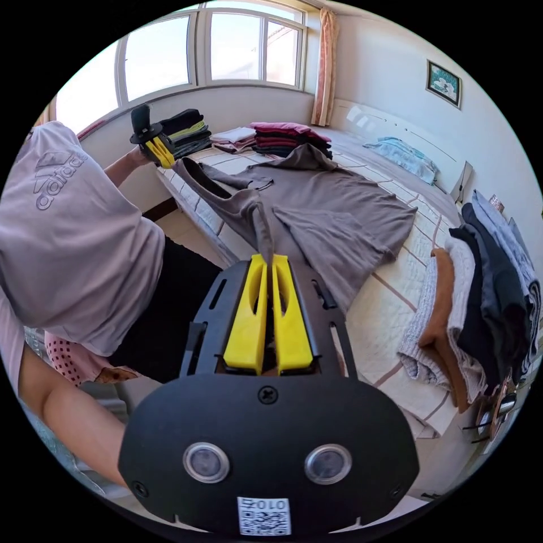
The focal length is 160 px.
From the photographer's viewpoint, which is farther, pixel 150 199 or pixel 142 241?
pixel 150 199

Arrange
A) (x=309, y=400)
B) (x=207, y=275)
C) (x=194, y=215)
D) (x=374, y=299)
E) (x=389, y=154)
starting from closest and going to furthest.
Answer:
(x=309, y=400)
(x=374, y=299)
(x=207, y=275)
(x=194, y=215)
(x=389, y=154)

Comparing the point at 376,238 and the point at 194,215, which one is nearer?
the point at 376,238

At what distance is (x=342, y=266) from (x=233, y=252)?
0.270 m

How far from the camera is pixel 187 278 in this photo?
1.096 feet

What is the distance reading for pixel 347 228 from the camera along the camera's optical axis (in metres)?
0.362

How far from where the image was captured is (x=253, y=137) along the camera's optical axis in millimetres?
653

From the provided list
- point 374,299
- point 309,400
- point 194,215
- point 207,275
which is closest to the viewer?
point 309,400

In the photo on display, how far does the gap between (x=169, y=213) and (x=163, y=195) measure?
0.658ft

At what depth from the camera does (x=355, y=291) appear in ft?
0.892

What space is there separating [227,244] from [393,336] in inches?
17.49

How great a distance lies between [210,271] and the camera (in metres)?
0.366

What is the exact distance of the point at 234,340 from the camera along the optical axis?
0.216ft

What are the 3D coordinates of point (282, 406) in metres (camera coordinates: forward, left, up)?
(0.041, -0.004, -0.042)

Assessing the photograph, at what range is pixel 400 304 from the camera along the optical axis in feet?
0.840

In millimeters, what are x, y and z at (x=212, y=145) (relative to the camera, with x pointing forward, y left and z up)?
(748, 370, 819)

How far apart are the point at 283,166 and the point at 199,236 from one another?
871 millimetres

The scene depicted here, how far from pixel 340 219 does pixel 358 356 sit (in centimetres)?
32.8

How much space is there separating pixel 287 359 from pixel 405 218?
2.167ft

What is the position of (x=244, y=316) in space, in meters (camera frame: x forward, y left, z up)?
(0.076, 0.014, -0.019)

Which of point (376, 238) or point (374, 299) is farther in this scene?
point (376, 238)

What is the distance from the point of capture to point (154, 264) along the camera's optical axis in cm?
30.7

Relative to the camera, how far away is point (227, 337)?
6.8 cm
